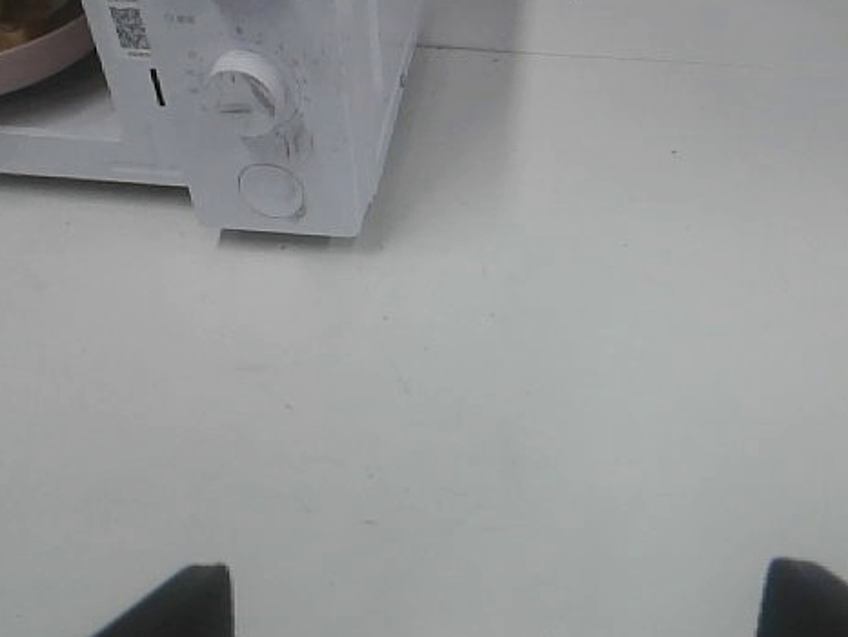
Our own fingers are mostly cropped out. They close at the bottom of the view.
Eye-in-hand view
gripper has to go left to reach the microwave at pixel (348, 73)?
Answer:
yes
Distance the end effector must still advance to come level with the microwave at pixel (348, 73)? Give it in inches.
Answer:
14.9 in
